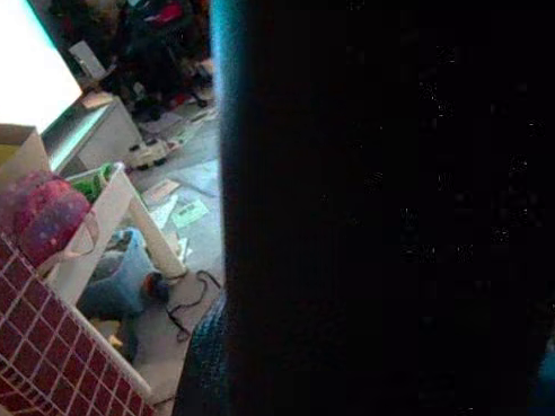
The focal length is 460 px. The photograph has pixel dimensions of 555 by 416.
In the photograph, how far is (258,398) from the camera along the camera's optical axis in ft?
0.216

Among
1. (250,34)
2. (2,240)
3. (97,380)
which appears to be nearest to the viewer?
(250,34)

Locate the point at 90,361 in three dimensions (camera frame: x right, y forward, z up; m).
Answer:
(-0.355, 0.868, -0.292)

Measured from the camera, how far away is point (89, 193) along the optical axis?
1.172 m

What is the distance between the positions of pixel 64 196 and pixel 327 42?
1.041m

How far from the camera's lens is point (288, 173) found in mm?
61

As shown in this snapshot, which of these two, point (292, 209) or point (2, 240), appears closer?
point (292, 209)

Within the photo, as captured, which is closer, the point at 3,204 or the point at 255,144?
the point at 255,144

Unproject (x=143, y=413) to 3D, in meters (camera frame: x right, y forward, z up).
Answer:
(-0.286, 0.980, -0.440)

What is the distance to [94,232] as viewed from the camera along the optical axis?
3.341 feet

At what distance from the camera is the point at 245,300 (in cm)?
6.5

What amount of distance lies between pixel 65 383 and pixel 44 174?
0.458m

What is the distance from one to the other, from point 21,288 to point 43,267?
15.8 centimetres

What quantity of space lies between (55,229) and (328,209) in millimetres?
1003

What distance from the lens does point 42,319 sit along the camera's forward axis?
778 millimetres

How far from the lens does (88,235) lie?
1.003 meters

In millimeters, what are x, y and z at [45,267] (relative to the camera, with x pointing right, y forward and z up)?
(-462, 909, -119)

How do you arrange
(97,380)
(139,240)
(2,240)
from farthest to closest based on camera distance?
(139,240)
(97,380)
(2,240)

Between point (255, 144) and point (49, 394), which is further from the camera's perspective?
point (49, 394)

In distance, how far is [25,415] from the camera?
0.744 meters

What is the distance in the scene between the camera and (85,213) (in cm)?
102.4

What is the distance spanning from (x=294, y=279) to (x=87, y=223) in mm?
1043
